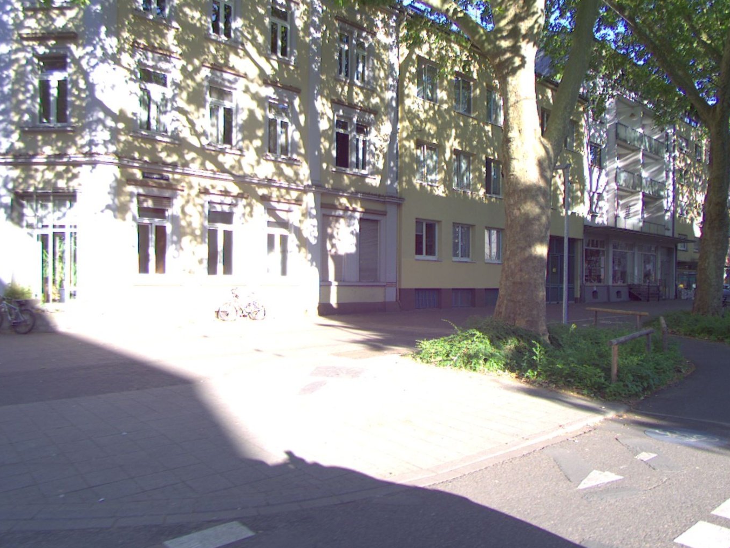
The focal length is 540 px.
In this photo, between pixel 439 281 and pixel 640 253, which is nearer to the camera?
pixel 439 281

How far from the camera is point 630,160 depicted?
132 ft

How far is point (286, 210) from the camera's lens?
19.7 metres

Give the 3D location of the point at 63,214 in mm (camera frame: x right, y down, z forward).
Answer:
(-8875, -1702, 15490)

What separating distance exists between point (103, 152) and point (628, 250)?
36410 mm

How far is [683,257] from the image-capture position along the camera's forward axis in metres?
45.7

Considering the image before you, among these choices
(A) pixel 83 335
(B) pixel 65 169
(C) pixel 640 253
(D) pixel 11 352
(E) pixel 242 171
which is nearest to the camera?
(D) pixel 11 352

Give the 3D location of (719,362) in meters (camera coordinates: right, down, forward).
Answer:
(6.53, 1.56, 10.09)

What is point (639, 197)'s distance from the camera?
130 ft

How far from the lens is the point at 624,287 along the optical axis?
37773mm

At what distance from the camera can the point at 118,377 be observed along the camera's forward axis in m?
7.91

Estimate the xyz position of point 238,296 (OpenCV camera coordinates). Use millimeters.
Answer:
(-4286, 743, 17979)

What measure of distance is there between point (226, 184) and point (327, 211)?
4342mm

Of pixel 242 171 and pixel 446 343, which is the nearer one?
pixel 446 343

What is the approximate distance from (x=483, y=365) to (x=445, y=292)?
16.2 meters

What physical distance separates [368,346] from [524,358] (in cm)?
354

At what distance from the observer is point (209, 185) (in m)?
17.4

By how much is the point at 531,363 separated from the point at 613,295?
30884 mm

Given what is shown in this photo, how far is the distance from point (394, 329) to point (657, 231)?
98.6ft

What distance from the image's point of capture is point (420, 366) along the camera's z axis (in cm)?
918

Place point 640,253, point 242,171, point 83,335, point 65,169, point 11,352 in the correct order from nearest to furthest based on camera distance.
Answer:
point 11,352, point 83,335, point 65,169, point 242,171, point 640,253

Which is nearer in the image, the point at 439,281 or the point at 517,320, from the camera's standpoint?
the point at 517,320

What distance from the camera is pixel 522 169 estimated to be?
10620 millimetres
